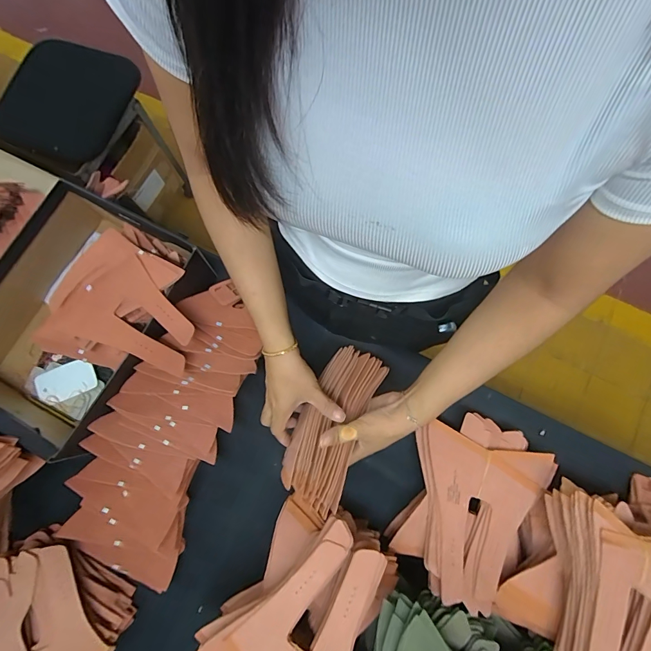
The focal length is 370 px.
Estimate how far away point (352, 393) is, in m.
0.470
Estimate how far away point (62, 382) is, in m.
0.580
